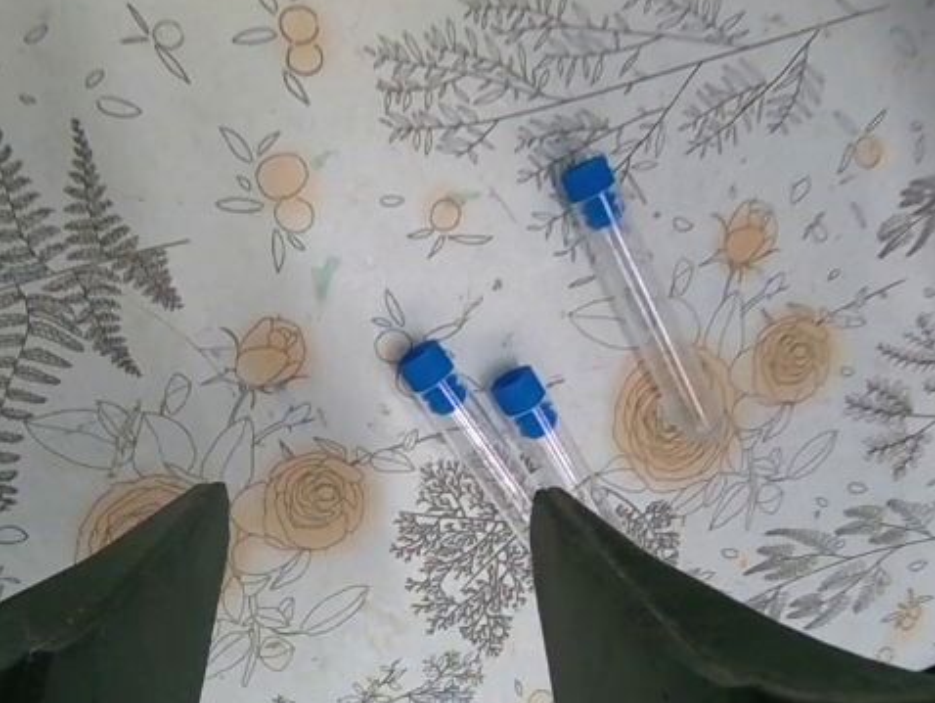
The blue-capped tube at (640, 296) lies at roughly nine inches from the camera.
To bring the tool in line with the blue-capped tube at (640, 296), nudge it right.
